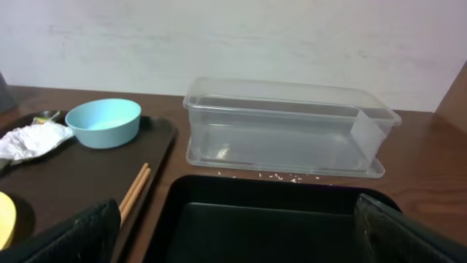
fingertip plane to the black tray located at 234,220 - 14.9 centimeters
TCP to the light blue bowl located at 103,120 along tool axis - 33.3 centimeters
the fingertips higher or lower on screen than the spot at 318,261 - Higher
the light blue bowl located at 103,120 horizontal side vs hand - Left
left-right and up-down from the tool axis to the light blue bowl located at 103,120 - 24.1 centimeters to the left, then 9.5 centimeters down
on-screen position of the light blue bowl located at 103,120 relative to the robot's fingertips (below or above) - Above
